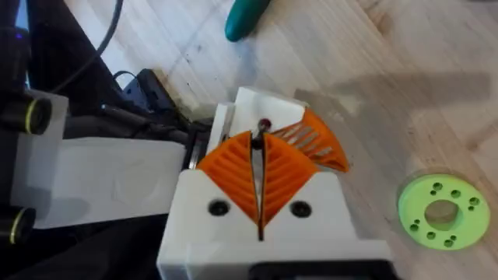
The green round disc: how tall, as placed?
0.8 in
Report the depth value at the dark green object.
14.2 in
